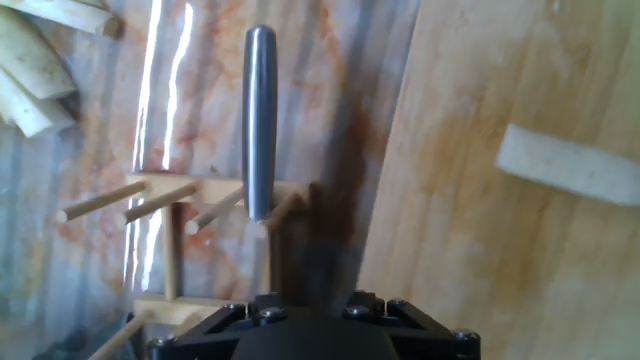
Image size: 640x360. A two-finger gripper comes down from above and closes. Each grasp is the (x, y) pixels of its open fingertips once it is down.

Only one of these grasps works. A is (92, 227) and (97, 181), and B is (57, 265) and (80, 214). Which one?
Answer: A

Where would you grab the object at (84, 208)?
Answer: [[87, 184], [108, 221]]

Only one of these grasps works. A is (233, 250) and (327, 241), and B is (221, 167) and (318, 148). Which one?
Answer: B

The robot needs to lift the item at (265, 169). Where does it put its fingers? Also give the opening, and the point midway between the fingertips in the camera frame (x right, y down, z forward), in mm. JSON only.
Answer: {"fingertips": [[238, 135], [302, 138]], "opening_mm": 42, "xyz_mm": [-34, -25, 288]}

